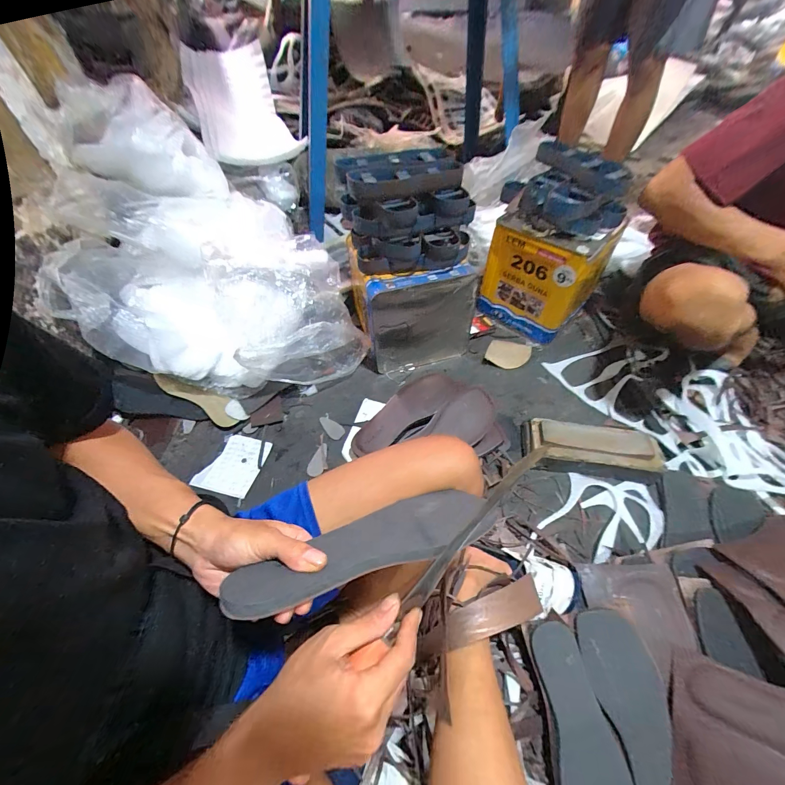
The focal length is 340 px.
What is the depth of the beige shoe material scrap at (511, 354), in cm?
86.1
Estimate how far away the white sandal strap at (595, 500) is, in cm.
60.2
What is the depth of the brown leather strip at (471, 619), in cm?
41.9
